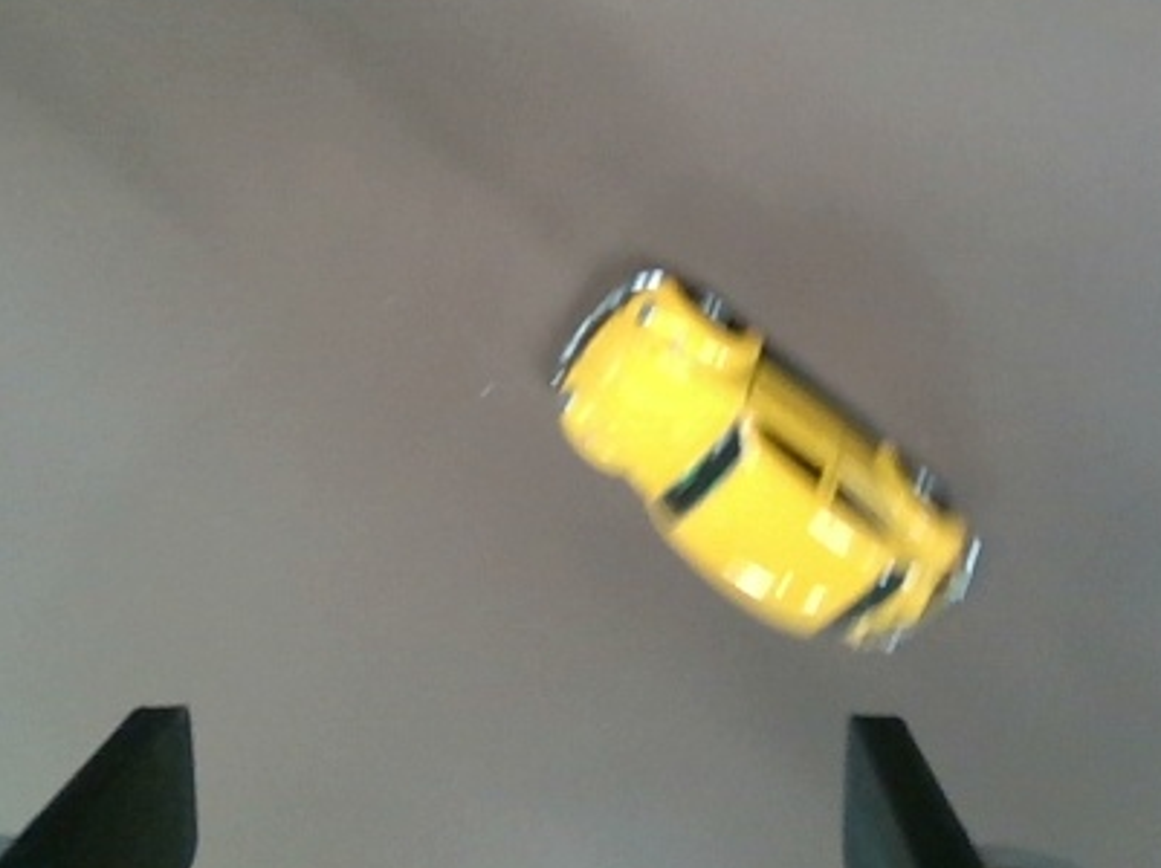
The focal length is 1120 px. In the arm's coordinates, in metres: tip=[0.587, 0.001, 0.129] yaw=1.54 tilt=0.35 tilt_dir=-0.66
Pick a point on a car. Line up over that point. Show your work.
Car: at (768, 455)
Where the gripper would land: (646, 418)
Error right in the image ≈ 0.028 m
Error up in the image ≈ -0.005 m
Image right, in the arm's axes = (cos(yaw), sin(yaw)) = (cos(1.54), sin(1.54)) = (0.031, 1.000)
Image up, in the arm's axes = (-sin(yaw), cos(yaw)) = (-1.000, 0.031)
Move = error right × image right + error up × image up = 0.028 × (0.031, 1.000) + (-0.005) × (-1.000, 0.031) = (0.006, 0.028) m
New position = tip + move = (0.587, 0.001) + (0.006, 0.028) = (0.593, 0.029) m
Distance to move = √(0.006² + 0.028²) = 0.029 m
Lined up before moving (within 0.02 m)? 0.029 ≥ 0.02, so no
